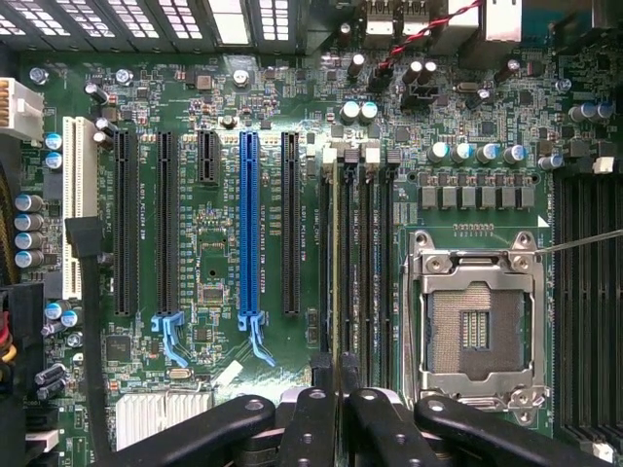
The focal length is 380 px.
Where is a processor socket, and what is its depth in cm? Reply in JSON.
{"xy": [472, 338], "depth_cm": 19.7}
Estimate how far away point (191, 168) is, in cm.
19.4
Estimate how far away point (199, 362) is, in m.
0.194
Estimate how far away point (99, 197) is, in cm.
19.1
